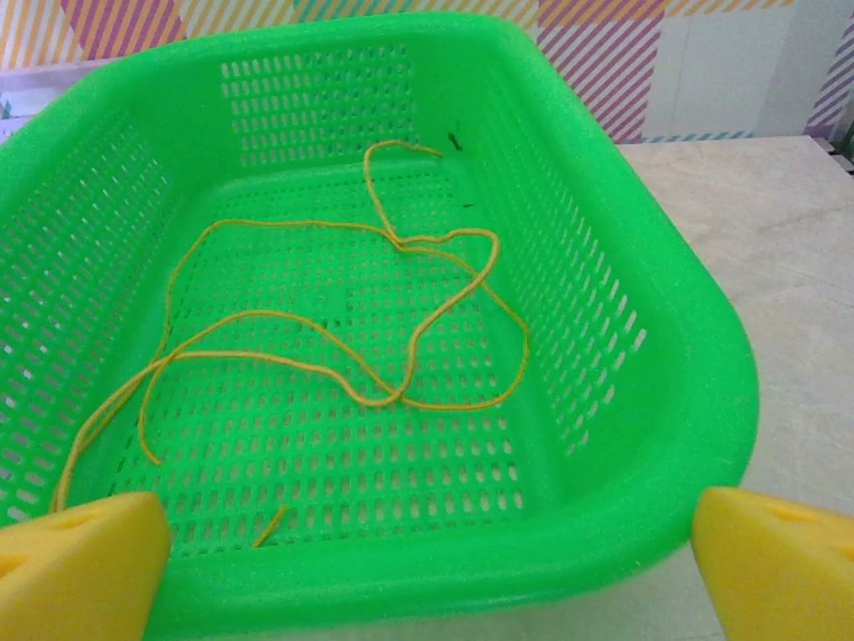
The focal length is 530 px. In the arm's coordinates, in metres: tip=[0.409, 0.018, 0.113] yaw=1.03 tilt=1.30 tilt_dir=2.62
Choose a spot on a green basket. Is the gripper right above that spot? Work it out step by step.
Green basket: pixel (534, 562)
Spot straight below the gripper: (432, 541)
Offset right in the picture ≈ 0.018 m
Offset up in the picture ≈ -0.005 m
Picture right, in the arm's axes = (cos(yaw), sin(yaw)) = (cos(1.03), sin(1.03)) = (0.515, 0.857)
Picture up, in the arm's axes = (-sin(yaw), cos(yaw)) = (-0.857, 0.515)
Move = offset right · picture right + offset up · picture up = 0.018 · (0.515, 0.857) + (-0.005) · (-0.857, 0.515) = (0.014, 0.013) m
Goal = tip + move = (0.409, 0.018) + (0.014, 0.013) = (0.423, 0.031) m
Distance to move = √(0.014² + 0.013²) = 0.019 m
Lined up (within 0.02 m)? 0.019 < 0.02, so yes
